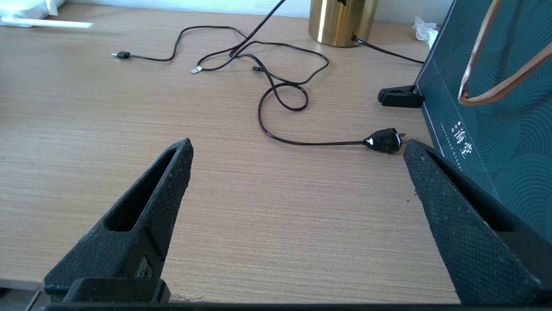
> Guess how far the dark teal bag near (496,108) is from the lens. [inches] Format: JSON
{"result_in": 10.2}
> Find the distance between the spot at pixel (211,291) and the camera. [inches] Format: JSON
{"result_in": 9.4}
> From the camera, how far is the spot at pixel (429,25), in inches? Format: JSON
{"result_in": 20.4}
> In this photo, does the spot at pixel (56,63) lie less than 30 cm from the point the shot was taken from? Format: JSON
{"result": false}
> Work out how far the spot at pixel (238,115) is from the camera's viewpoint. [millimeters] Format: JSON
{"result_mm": 385}
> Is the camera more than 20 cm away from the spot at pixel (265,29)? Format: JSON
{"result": true}
